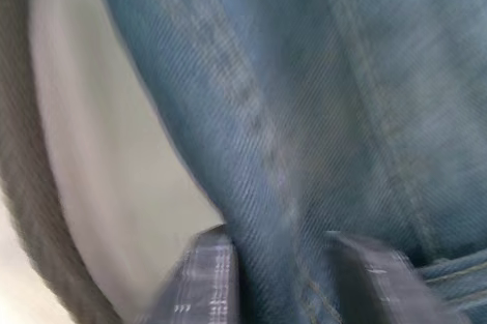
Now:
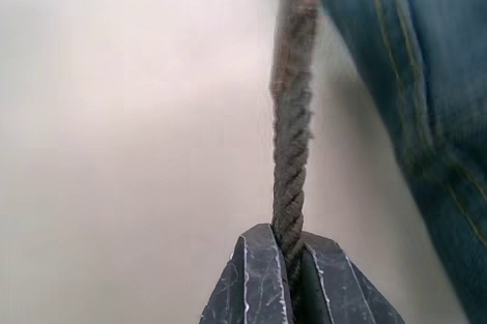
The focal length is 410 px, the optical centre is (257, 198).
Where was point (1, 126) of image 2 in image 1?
out of view
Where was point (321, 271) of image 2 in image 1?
on the gripper
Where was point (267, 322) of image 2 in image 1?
on the gripper
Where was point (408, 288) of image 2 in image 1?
[77, 41]
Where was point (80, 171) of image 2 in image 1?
out of view
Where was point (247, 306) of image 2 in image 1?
on the gripper
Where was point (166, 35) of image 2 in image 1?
out of view
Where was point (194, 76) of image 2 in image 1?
out of view
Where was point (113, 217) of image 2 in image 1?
out of view
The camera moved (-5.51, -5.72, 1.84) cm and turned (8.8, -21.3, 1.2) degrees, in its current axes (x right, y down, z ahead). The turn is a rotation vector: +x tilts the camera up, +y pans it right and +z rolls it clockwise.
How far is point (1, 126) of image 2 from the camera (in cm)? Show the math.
Same point in image 1: out of view, so can't triangulate
Depth by eye ≈ 18.2 cm
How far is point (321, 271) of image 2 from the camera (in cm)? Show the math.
Same point in image 1: it moves with the camera, so can't triangulate
Depth by eye ≈ 7.2 cm
